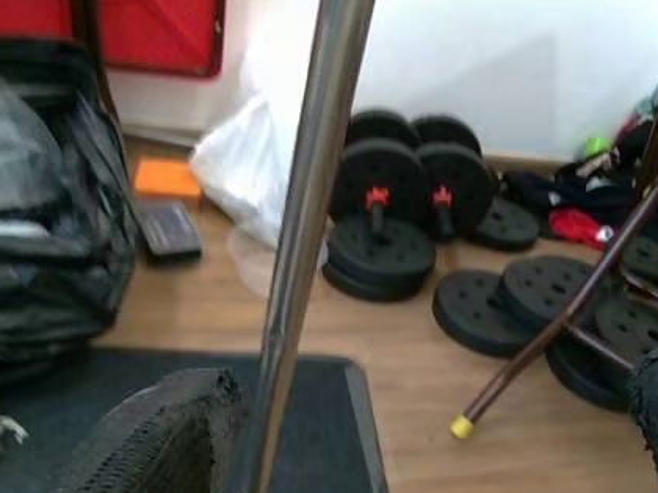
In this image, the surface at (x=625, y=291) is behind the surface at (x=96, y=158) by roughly 240 mm.
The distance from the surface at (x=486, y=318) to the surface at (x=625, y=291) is 260 mm.
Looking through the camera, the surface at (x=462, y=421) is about 862 mm away.
